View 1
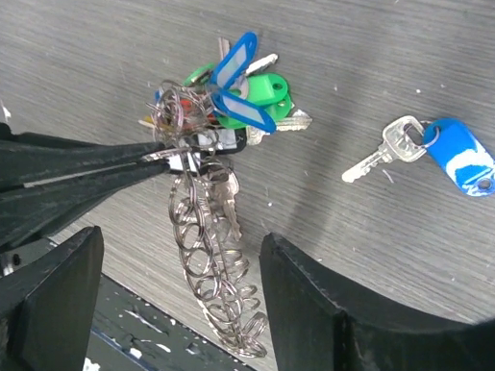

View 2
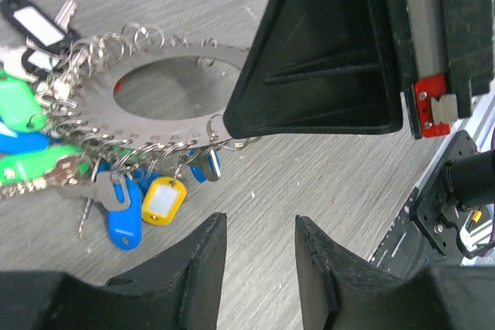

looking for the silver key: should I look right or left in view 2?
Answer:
Left.
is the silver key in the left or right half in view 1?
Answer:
Right.
